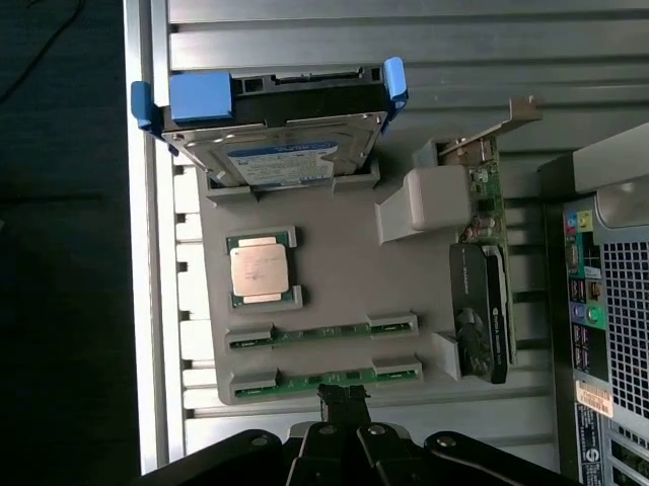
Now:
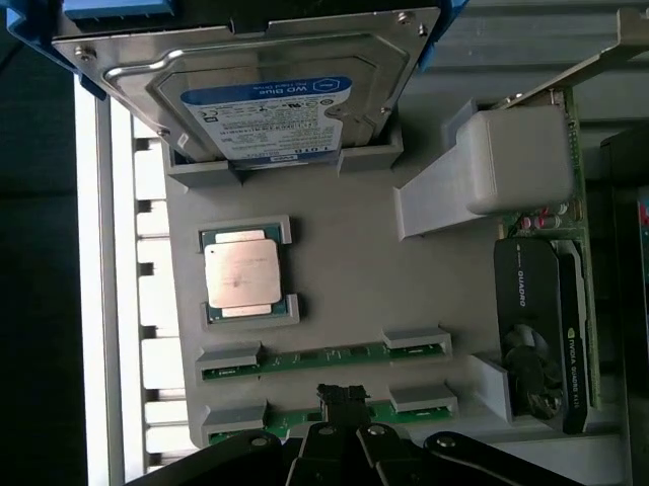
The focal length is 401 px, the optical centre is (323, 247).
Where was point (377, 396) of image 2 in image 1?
[362, 365]
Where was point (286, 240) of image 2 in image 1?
[292, 244]
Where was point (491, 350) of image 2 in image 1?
[449, 329]
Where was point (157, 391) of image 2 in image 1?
[192, 362]
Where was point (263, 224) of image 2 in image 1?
[274, 232]
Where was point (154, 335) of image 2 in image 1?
[189, 318]
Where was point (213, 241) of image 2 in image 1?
[237, 245]
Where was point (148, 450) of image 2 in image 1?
[185, 406]
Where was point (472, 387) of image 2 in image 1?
[435, 357]
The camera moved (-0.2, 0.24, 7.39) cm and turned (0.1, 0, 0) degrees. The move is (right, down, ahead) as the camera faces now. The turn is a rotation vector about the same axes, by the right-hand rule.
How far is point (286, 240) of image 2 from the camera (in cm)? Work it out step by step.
Same point in image 1: (292, 244)
Lens distortion: small
With the camera's turn undone = (292, 244) rotated by (-0.1, 0, 0) degrees = (292, 245)
Parallax in x = 292 - 286 = 6 px, too small to triangulate
Depth by eye ~ 23.6 cm
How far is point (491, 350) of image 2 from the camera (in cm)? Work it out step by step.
Same point in image 1: (449, 329)
Lens distortion: small
With the camera's turn undone = (449, 329) rotated by (-0.1, 0, 0) degrees = (449, 330)
Parallax in x = 449 - 491 = -42 px
Pixels from centre = 449 - 323 = 126 px
Depth = (focal length * move right - pixels from centre * move ahead) / parallax = (401 * (-0.2) - 126 * 7.39) / (-42) = (-80.2 - 931.14) / (-42) = -1011.34 / (-42) = 24.1 cm
